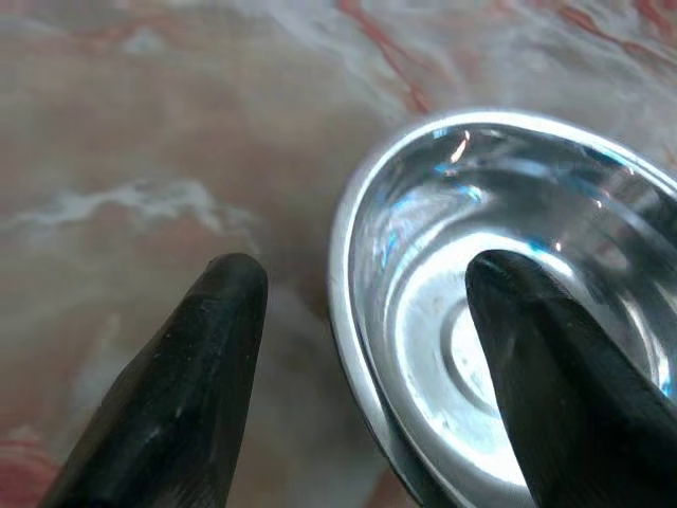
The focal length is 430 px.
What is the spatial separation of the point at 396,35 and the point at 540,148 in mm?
145

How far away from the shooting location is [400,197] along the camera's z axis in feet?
0.48

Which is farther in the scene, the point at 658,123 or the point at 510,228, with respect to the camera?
the point at 658,123

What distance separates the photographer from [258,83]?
0.21m

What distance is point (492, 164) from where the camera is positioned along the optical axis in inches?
6.12

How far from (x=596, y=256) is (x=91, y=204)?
191 millimetres

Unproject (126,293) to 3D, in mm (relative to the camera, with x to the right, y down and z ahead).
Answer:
(-69, 13, 138)

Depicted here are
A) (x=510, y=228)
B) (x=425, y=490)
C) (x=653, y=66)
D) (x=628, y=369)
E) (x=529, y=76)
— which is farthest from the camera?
(x=653, y=66)

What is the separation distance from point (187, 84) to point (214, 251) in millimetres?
92

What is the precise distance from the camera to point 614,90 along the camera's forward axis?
0.28m

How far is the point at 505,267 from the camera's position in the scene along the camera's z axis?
9.1 cm

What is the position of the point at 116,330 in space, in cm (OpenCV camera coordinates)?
(-6.9, 2.4, 13.2)

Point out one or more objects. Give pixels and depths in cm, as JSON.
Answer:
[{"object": "bowl", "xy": [423, 318], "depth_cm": 15.3}]

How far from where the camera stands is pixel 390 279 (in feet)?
0.49

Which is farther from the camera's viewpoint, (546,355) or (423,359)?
(423,359)

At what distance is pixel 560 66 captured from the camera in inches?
11.01

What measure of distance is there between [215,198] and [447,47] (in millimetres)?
182

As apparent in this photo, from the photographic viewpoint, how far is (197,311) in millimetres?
72
